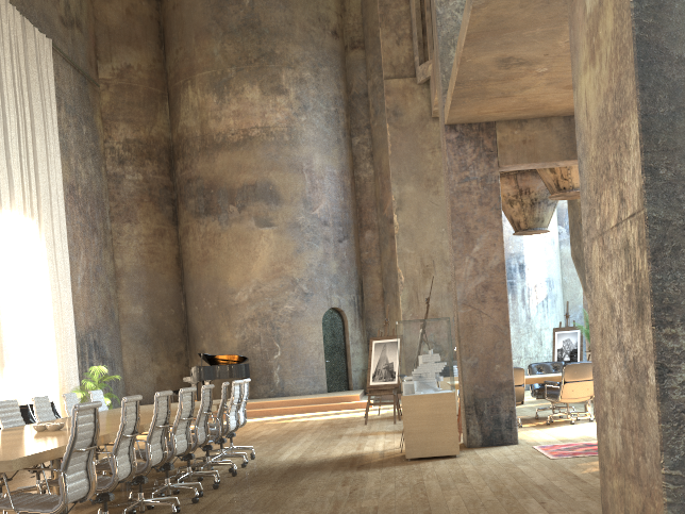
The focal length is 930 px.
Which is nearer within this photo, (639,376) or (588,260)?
(639,376)

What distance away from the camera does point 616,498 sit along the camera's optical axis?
411cm

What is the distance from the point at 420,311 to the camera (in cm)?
1806

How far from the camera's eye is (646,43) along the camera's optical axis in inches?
139

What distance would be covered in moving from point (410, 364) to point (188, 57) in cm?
2913

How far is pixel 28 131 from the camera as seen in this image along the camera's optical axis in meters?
19.7

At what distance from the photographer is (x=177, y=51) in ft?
86.8

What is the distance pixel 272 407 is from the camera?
22.3 metres

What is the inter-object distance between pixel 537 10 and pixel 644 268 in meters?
4.76

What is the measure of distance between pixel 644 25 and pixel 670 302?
3.37 feet

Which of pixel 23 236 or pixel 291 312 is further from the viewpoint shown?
pixel 291 312

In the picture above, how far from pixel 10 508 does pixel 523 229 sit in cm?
1625

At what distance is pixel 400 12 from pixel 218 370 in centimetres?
964

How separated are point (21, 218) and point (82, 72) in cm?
677

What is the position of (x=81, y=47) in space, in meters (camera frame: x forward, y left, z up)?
(24.64, 6.46, 5.12)

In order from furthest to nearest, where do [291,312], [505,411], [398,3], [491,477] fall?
[291,312], [398,3], [505,411], [491,477]

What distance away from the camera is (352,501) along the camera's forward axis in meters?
7.46

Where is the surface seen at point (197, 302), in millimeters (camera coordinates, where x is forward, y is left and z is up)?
(25732, 3933, -1264)

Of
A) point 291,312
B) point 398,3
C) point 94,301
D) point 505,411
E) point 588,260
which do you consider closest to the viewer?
point 588,260

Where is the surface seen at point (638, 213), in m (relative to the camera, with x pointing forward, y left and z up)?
(3.55, -1.12, 0.17)

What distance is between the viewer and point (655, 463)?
3.44 metres

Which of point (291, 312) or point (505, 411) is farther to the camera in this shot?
point (291, 312)

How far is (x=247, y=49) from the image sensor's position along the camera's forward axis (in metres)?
25.5
